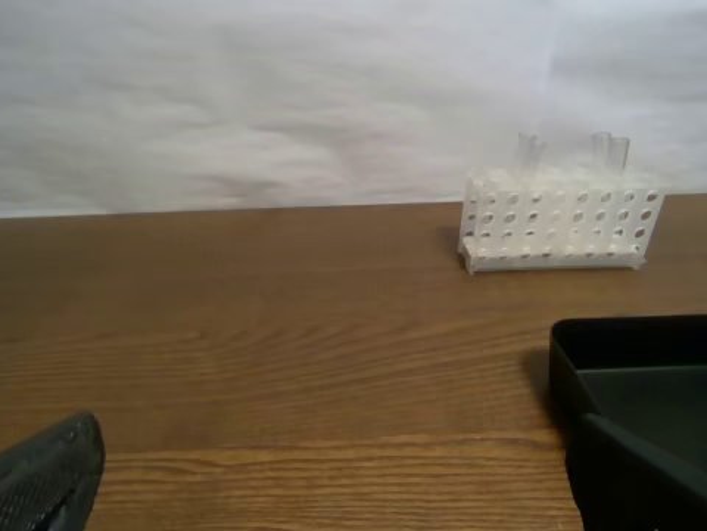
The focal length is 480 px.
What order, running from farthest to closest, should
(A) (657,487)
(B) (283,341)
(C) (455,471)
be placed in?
(B) (283,341), (C) (455,471), (A) (657,487)

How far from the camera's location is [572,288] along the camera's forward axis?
465mm

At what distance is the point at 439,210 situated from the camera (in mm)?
626

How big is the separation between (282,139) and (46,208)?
1.076ft

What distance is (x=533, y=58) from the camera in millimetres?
568

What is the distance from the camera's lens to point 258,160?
601mm

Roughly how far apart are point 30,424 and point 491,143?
22.09 inches

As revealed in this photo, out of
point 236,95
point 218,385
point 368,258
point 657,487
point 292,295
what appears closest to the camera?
point 657,487

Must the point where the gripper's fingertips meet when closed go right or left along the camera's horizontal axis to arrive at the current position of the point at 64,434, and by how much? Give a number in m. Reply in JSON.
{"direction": "left", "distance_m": 0.048}

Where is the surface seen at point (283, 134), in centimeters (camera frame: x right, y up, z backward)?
(-8.7, 16.2, -58.8)

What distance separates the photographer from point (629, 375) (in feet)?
1.17

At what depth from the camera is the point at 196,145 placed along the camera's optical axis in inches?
22.97

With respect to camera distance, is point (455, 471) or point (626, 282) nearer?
point (455, 471)

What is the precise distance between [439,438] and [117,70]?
516mm

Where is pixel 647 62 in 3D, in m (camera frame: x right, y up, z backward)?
(0.351, 0.242, -0.583)

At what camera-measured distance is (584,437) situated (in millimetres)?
91

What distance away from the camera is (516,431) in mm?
315

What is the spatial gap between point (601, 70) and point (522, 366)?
413 millimetres

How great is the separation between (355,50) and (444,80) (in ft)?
0.36

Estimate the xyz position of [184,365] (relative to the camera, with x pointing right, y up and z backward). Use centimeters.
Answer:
(-13.3, -7.8, -36.9)

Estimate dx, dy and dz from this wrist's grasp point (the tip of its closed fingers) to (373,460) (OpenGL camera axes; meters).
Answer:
(0.016, -0.084, -0.197)

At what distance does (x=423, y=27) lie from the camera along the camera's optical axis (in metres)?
0.54

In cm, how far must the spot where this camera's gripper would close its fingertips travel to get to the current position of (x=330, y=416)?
23.9

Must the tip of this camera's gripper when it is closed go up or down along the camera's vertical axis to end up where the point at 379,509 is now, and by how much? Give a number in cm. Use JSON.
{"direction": "down", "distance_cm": 10.0}

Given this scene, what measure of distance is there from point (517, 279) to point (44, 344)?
0.43 metres

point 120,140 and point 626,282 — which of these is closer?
point 626,282

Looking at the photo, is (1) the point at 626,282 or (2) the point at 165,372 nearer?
(2) the point at 165,372
